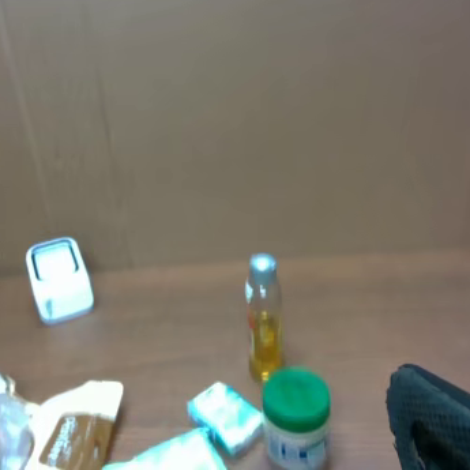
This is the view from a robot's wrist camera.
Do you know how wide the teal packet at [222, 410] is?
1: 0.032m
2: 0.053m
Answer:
2: 0.053m
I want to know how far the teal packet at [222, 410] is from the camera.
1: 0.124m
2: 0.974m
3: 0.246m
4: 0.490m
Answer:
4: 0.490m
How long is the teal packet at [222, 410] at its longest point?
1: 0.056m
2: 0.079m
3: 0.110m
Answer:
2: 0.079m
